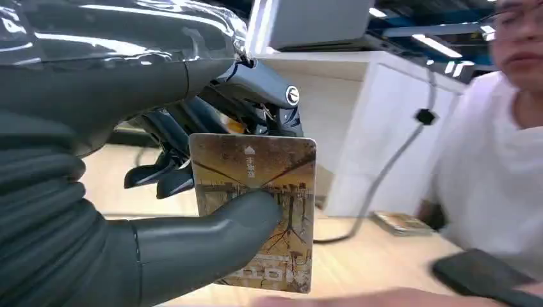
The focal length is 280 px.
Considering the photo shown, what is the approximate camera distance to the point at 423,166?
499 millimetres

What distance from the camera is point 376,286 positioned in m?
0.280

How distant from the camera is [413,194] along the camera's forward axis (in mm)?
513

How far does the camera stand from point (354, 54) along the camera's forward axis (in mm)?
402

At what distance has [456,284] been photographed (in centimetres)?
30.1

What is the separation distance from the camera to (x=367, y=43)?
15.42 inches

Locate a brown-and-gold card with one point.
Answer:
(261, 166)

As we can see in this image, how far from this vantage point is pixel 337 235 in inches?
14.26
